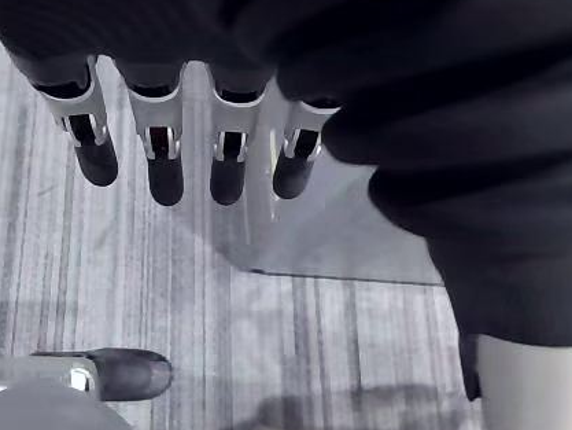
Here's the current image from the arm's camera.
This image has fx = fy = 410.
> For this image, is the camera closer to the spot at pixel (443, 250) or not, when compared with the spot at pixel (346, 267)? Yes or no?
Yes
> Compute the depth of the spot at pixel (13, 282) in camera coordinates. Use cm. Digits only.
50.8
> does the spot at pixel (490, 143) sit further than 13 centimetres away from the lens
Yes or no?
No
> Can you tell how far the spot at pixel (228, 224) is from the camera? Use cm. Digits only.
62.4
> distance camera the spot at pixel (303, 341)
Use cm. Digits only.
59.9
